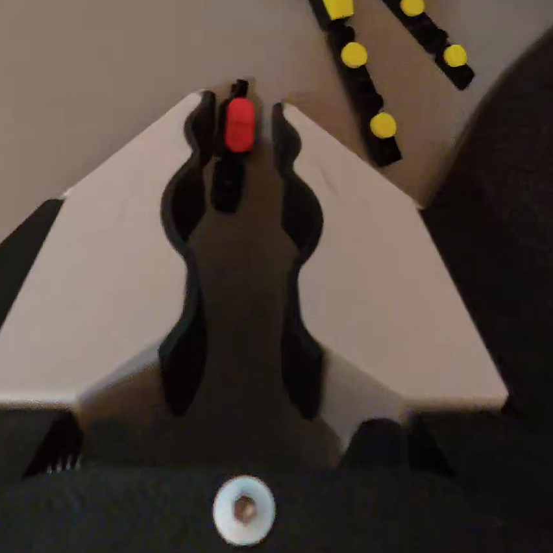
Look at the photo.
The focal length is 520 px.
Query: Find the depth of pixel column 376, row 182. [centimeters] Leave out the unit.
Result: 10.0
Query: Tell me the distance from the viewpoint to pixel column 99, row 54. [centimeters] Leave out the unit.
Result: 13.2
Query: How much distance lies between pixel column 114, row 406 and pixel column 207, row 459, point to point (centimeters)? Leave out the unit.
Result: 9.0
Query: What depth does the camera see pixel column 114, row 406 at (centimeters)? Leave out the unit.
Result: 6.9
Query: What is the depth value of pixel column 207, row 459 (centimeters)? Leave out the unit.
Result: 15.3
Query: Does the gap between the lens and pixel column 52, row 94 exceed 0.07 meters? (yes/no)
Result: Yes.
